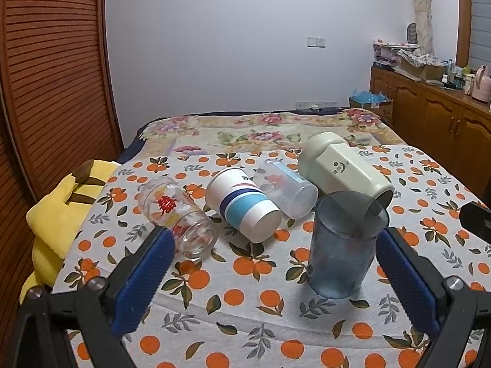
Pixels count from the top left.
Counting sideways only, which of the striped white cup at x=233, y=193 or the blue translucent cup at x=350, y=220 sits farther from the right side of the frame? the striped white cup
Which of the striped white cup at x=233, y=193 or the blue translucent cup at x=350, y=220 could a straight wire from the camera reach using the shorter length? the blue translucent cup
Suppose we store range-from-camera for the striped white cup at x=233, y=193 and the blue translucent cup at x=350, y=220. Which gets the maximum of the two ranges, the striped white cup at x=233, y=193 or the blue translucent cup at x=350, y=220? the striped white cup
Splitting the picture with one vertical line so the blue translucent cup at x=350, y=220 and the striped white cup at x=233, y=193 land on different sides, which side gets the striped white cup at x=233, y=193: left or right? left
